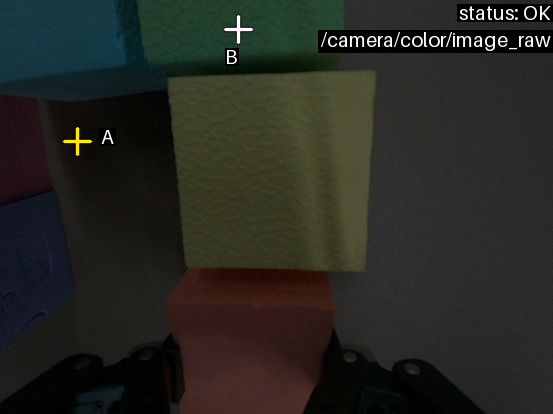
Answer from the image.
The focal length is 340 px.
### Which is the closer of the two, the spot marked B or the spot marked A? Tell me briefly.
I'd say the spot marked B.

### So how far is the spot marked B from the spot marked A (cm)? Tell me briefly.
Around 11.8 cm.

